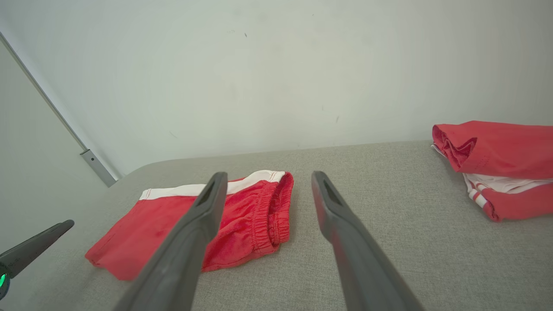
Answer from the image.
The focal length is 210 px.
- Any idea how far the surface at (503, 71) is from the surface at (398, 169)?
- 0.325 m
- From this vantage point, how far off is the surface at (352, 38)?
- 0.431 m
- The surface at (310, 280) and the surface at (368, 58): which of them is farther from the lens?
- the surface at (368, 58)
- Give the depth of the surface at (398, 169) relative to the camera.
- 0.310 m
